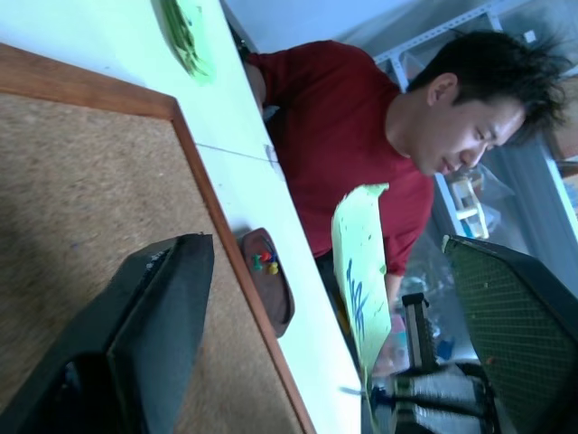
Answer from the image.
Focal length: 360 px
**From the camera, how far is the pushpins at (272,268) in centimetres? Digits only.**
32.3

**In three-dimensional space, how far apart are the pushpins at (272,268) and the oval brown tray at (272,289) in centimetres? Digits only.**
2.1

**So how far is the point at (370,173) from the point at (48,202) in centimetres? Digits only.**
74.6

**How much is the distance from the point at (450,152) to the point at (14,130) in centimetres? Digits only.**
69.5

**Range to the oval brown tray at (272,289) in centimetres? Digits only.**
31.1

